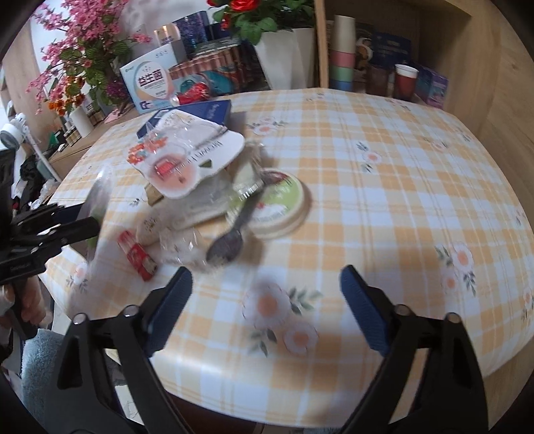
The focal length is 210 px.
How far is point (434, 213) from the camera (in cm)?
18.2
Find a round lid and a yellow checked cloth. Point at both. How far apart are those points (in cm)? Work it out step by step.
Round lid: pixel (280, 210), depth ≈ 19.1 cm
Yellow checked cloth: pixel (412, 202), depth ≈ 19.5 cm
Difference in the image plane ≈ 15.6 cm
Depth difference = 19.5 - 19.1 = 0.4 cm
Distance = √(difference in the image plane² + depth difference²) = √(15.6² + 0.4²) = 15.6 cm
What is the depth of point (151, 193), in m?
0.258
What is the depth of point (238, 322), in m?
0.148
